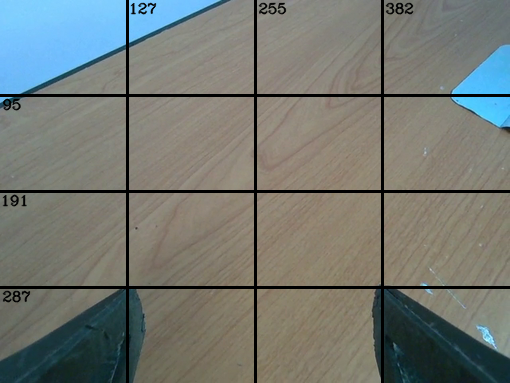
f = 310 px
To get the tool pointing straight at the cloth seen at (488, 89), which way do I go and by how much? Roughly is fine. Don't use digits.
Right twenty-two centimetres and up four centimetres
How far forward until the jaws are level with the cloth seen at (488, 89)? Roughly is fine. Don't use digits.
Twenty-four centimetres
